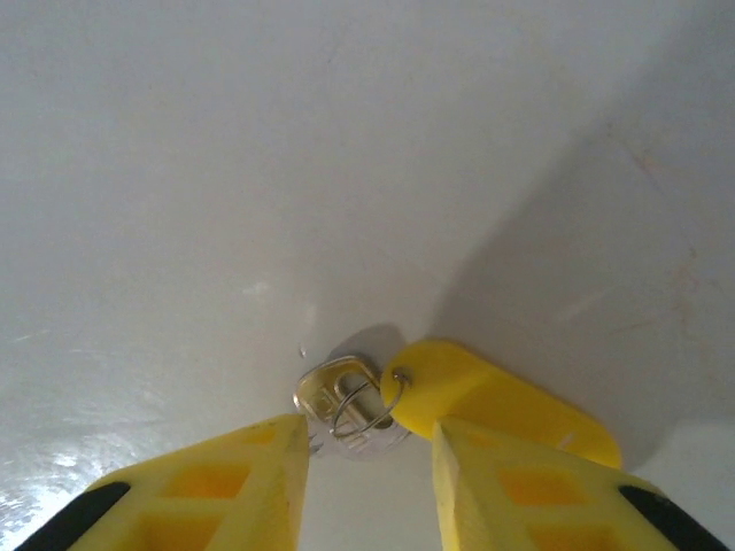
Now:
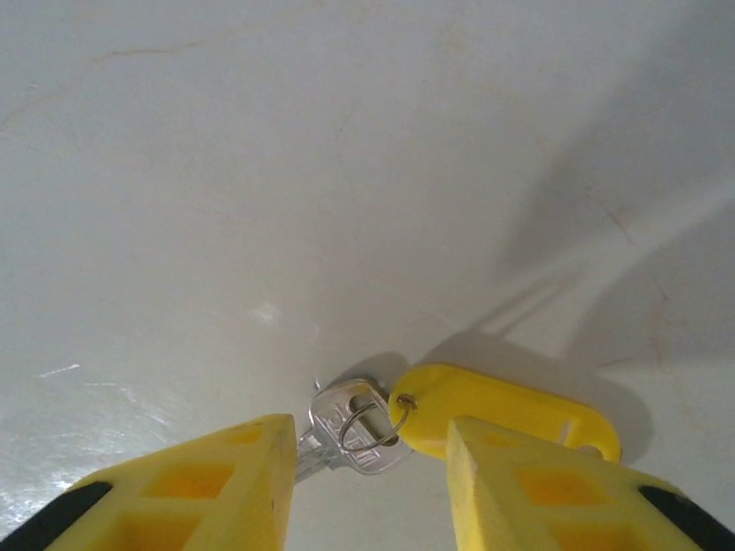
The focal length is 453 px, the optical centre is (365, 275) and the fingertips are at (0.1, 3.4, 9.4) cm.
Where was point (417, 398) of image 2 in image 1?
[412, 374]
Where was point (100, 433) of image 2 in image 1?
[74, 403]
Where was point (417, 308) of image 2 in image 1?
[414, 273]
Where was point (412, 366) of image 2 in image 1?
[408, 342]
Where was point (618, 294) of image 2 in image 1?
[639, 249]
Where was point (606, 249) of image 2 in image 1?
[628, 197]
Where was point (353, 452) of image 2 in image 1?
[343, 437]
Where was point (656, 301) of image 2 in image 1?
[683, 257]
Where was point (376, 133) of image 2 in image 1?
[368, 65]
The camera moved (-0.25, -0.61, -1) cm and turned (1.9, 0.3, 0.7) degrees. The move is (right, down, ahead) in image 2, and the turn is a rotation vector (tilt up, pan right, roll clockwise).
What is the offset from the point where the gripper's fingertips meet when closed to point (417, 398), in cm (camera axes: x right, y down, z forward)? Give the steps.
Match in image 1: (412, 374)
Lens distortion: small
Without the rotation = (412, 374) rotated by (-1.9, -0.3, -0.7) degrees = (411, 389)
Disparity in y = 389 - 398 = -9 px, too small to triangulate
Depth by eye ≈ 10.0 cm
Right of the camera = (x - centre x) * depth / focal length = (417 - 365) * 10.0 / 453 = 1.1 cm
Down from the camera = (y - centre y) * depth / focal length = (398 - 275) * 10.0 / 453 = 2.7 cm
From the fingertips = (right, down, depth) - fingertips = (1.1, 2.7, 10.0) - (0.1, 3.4, 9.4) = (1.0, -0.7, 0.6) cm
Would closing now pinch that exact spot? maybe
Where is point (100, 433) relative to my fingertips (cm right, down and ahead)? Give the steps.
Match in image 1: (74, 403)
Lens distortion: small
Without the rotation = (74, 403) rotated by (-1.9, -0.3, -0.7) degrees = (69, 423)
Disparity in x = 69 - 100 = -31 px
Pixels from centre = 69 - 365 = -296 px
Depth = (focal length * move right - pixels from centre * move ahead) / disparity = (453 * (-0.25) - (-296) * (-1)) / (-31) = (-113.25 - 296) / (-31) = -409.25 / (-31) = 13.2 cm
Right of the camera = (x - centre x) * depth / focal length = (100 - 365) * 13.2 / 453 = -7.7 cm
Down from the camera = (y - centre y) * depth / focal length = (433 - 275) * 13.2 / 453 = 4.6 cm
From the fingertips = (right, down, depth) - fingertips = (-7.7, 4.6, 13.2) - (0.1, 3.4, 9.4) = (-7.8, 1.2, 3.8) cm
Would closing now pinch that exact spot? no
